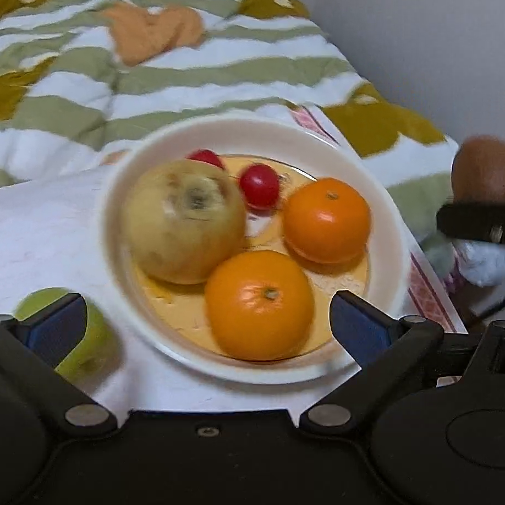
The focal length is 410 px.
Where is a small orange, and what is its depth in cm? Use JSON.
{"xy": [258, 293], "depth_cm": 19.5}
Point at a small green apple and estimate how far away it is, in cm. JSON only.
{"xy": [93, 353], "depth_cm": 18.6}
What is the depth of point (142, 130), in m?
0.618
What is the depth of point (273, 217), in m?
0.286
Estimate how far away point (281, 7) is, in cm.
92.9
